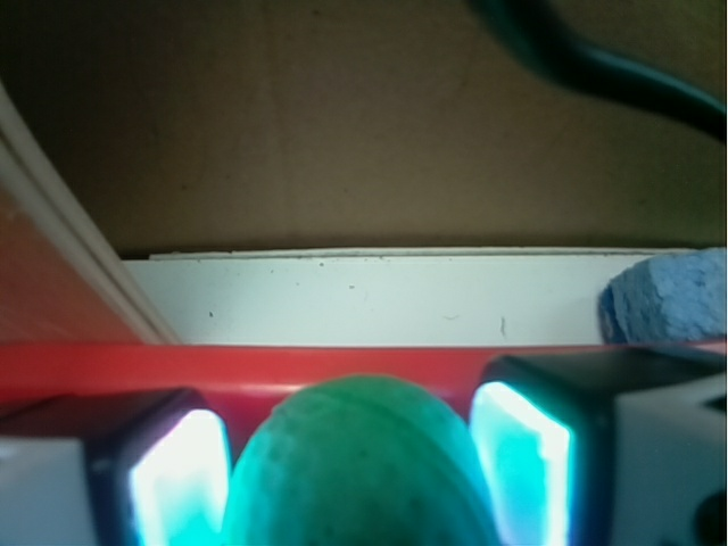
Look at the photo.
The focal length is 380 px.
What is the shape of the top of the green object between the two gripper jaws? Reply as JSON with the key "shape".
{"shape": "rounded"}
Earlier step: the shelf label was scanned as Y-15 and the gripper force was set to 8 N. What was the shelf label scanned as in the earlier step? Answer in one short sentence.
The shelf label was scanned as Y-15.
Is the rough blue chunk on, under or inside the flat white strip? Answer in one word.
On
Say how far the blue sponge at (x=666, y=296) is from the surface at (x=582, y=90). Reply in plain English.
The real-world distance between the blue sponge at (x=666, y=296) and the surface at (x=582, y=90) is approximately 5.2 cm.
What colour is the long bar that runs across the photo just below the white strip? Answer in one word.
Red
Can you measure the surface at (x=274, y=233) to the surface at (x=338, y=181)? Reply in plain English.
The Euclidean distance from the surface at (x=274, y=233) to the surface at (x=338, y=181) measures 2.6 cm.
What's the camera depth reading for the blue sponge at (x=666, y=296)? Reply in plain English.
The camera is separated from the blue sponge at (x=666, y=296) by 8.4 cm.
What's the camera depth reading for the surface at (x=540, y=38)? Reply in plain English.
The surface at (x=540, y=38) is at a depth of 7.2 cm.
